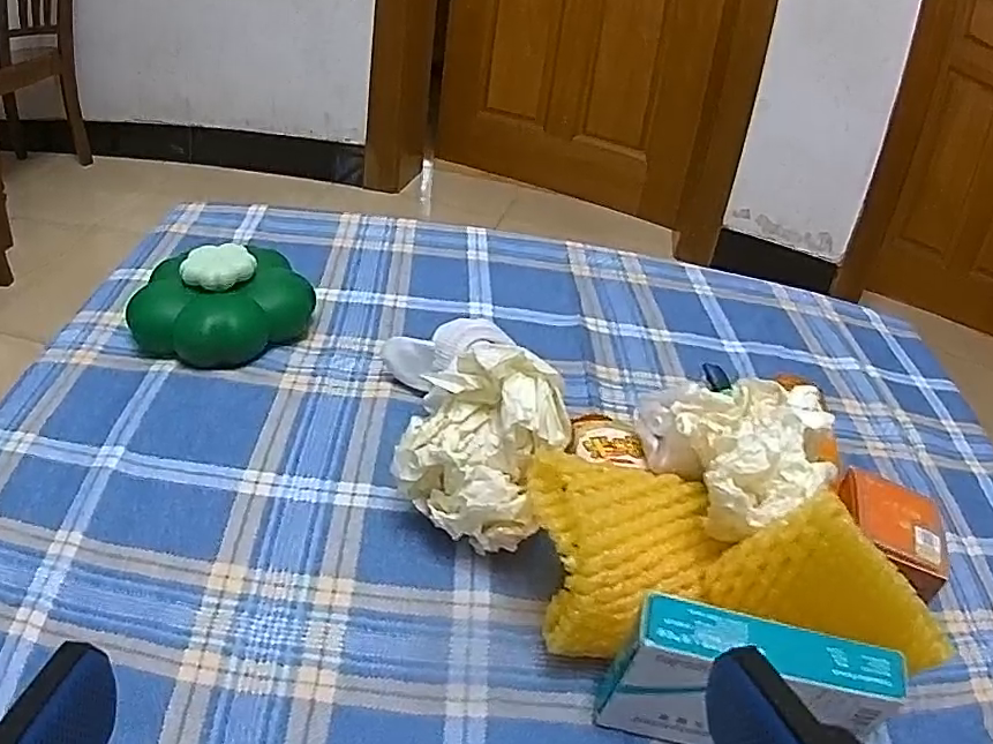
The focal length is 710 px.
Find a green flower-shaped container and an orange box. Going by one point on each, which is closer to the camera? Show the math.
Green flower-shaped container: at (209, 330), depth ≈ 32.0 cm
Orange box: at (901, 518), depth ≈ 21.6 cm
Compare the depths: 21.6 < 32.0
Answer: orange box
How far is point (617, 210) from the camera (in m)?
1.976
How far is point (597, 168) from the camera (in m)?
1.919
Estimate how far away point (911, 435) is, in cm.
34.3
